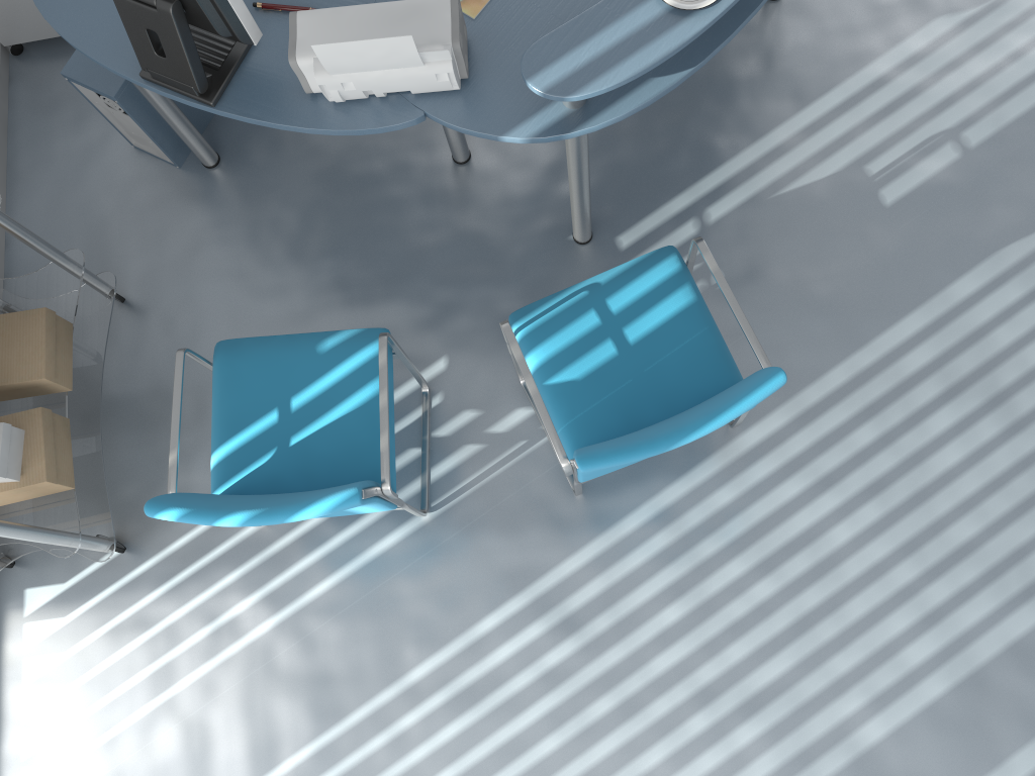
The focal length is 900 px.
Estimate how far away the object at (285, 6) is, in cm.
219.5
